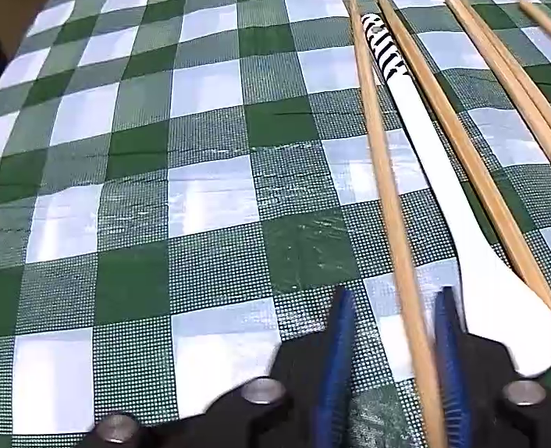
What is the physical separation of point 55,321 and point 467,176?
14.6 centimetres

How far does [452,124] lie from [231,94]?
0.303 ft

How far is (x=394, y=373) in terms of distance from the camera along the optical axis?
120 mm

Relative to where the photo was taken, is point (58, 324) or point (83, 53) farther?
point (83, 53)

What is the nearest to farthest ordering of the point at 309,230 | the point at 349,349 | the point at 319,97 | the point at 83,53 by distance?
1. the point at 349,349
2. the point at 309,230
3. the point at 319,97
4. the point at 83,53

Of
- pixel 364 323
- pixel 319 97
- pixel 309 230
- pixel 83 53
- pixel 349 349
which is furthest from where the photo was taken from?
pixel 83 53

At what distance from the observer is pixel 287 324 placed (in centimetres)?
13.4

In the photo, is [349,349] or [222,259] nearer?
[349,349]

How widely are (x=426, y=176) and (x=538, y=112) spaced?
2.36 inches

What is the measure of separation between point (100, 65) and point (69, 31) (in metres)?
0.061

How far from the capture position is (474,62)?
0.191m

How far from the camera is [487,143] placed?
0.161 meters

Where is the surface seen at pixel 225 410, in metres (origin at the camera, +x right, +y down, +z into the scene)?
(-0.010, 0.033, 0.081)

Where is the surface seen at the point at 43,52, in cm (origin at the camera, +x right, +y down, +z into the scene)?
(-14.4, -9.5, 25.1)

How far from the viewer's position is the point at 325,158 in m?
0.169

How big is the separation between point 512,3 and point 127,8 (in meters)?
0.231

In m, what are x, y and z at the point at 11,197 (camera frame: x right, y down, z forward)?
(-0.113, -0.008, 0.180)

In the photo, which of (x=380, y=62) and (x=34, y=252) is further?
(x=380, y=62)

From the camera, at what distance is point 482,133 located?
163 mm

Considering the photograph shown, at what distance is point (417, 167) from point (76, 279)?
0.407 feet

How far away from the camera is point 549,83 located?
17.9cm

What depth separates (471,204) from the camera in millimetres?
147

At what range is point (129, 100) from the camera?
0.675 feet
